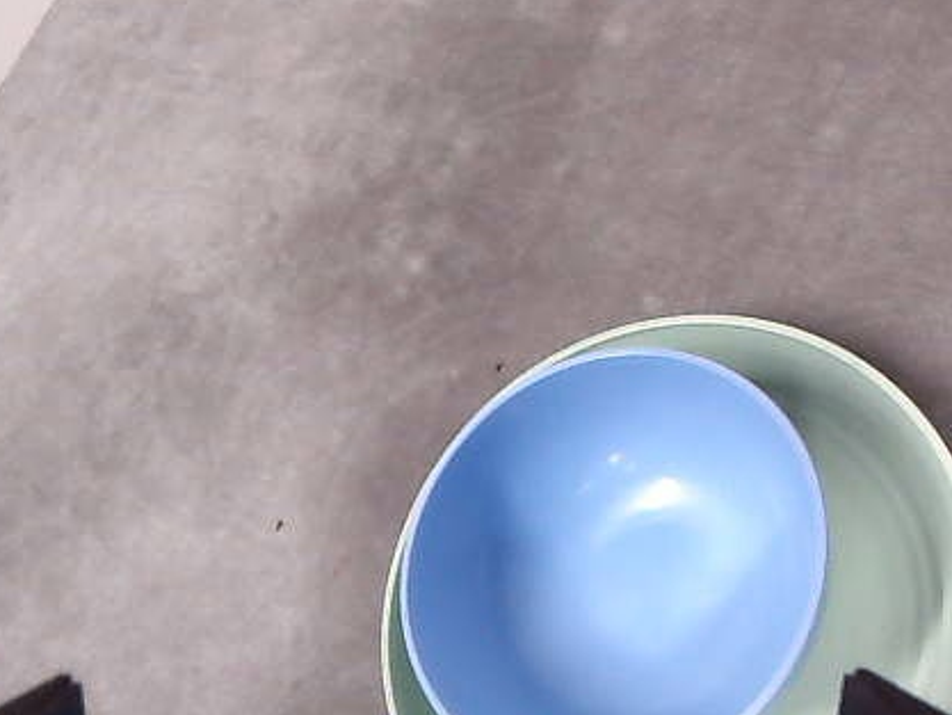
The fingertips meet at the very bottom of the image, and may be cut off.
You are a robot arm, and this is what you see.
Input: What lateral offset do the fingertips have to make up to be aligned with the bowl at x=615, y=565? Report lengths in inches.
Output: right by 2.1
